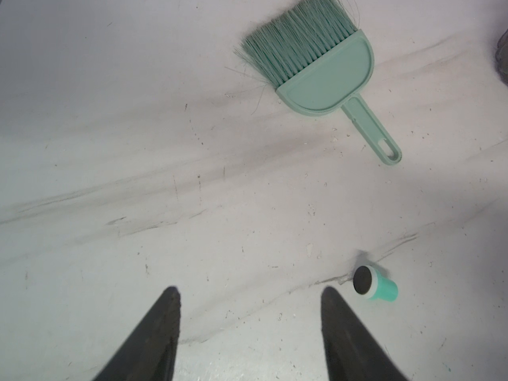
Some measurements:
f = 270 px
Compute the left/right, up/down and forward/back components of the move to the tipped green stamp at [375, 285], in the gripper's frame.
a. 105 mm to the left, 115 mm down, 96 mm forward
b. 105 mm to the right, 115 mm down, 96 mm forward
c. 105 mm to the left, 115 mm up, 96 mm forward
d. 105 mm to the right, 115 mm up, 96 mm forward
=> b. 105 mm to the right, 115 mm down, 96 mm forward
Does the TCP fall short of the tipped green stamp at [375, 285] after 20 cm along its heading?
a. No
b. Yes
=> a. No
